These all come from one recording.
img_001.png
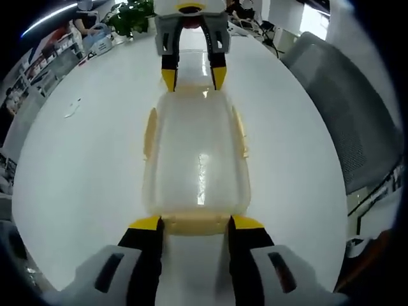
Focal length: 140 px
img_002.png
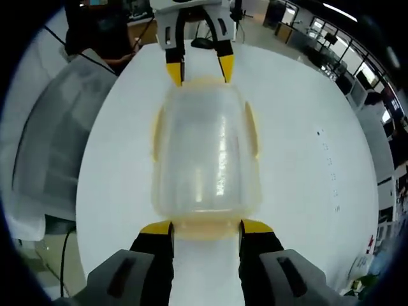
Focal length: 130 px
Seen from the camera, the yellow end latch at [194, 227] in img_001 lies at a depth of 11cm.
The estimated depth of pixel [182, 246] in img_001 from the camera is 11cm.
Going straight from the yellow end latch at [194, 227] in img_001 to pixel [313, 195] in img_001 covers 15cm.
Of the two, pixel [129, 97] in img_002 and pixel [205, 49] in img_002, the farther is pixel [205, 49] in img_002.
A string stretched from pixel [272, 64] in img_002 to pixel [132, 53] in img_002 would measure 85cm.
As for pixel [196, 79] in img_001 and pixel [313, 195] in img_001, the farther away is pixel [196, 79] in img_001.
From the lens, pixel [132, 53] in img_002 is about 60cm away.
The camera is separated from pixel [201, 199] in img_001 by 12cm.
